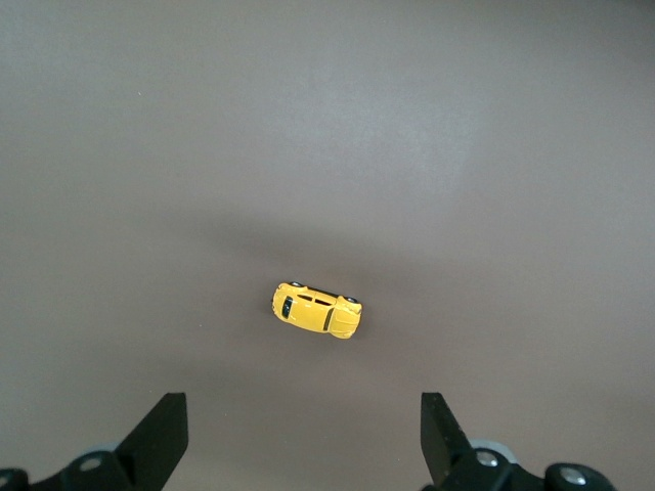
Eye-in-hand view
measured fingertip distance to the yellow beetle car at (312,309): 29 centimetres
